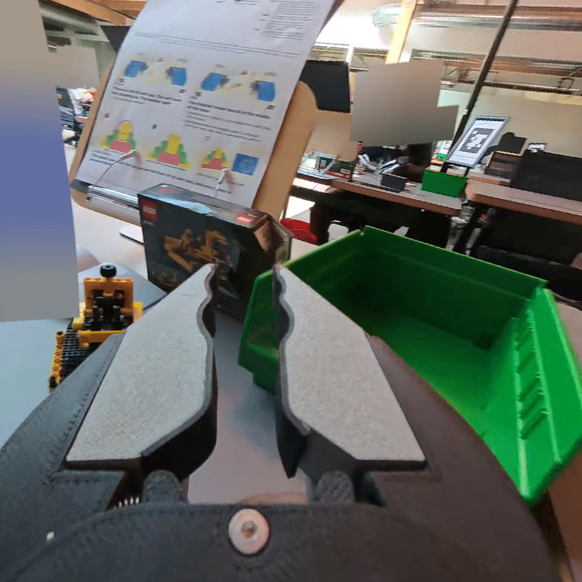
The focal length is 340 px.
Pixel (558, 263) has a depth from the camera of 2.117 metres.
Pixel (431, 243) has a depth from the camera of 2.223 metres.
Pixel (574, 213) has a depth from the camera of 1.536 metres.
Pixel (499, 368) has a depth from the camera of 0.381 metres.
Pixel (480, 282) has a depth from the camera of 0.446 metres.
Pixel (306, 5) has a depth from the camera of 0.464 metres.
